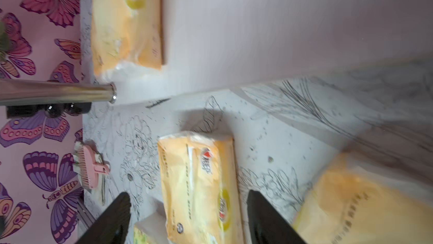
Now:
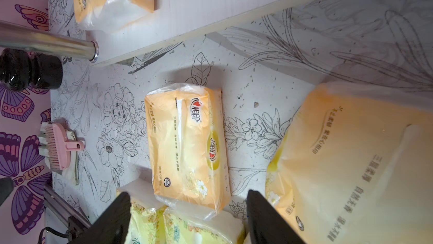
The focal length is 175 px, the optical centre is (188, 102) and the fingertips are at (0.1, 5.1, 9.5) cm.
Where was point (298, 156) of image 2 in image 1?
[315, 241]
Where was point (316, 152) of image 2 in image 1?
out of view
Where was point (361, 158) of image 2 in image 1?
out of view
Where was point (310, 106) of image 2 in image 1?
[328, 187]
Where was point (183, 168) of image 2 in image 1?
[195, 218]
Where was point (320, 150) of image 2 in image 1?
[341, 243]
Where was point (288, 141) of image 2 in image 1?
[303, 222]
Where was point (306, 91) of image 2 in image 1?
[327, 154]
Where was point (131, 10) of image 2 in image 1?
[139, 69]
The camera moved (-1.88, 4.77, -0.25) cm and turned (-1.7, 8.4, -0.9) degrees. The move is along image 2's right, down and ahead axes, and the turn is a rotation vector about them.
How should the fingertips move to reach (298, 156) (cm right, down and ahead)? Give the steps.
Match in image 1: (315, 241)
Lens distortion: small
With the camera's turn undone = (315, 241) rotated by (1.7, -8.4, 0.9) degrees = (275, 223)
Shift in y = 223 - 156 = 67 px
Pixels from centre = 223 - 102 = 121 px
Depth = (focal length * move down - pixels from centre * move ahead) / shift = (175 * 4.77 - 121 * (-0.25)) / 67 = (834.75 - (-30.25)) / 67 = 865 / 67 = 12.9 cm
Right of the camera ≈ 8.1 cm
Down from the camera ≈ 3.7 cm
Offset = (right, down, depth) - fingertips = (8.1, 3.7, 12.9) - (0.1, 5.1, 9.5) = (8.0, -1.4, 3.4) cm
Between the fingers? no
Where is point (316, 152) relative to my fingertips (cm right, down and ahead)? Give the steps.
Match in image 1: out of view, so can't triangulate
Depth ≈ 12.8 cm
Right of the camera ≈ 9.3 cm
Down from the camera ≈ 3.4 cm
Offset = (right, down, depth) - fingertips = (9.3, 3.4, 12.8) - (0.1, 5.1, 9.5) = (9.2, -1.7, 3.3) cm
Between the fingers? no
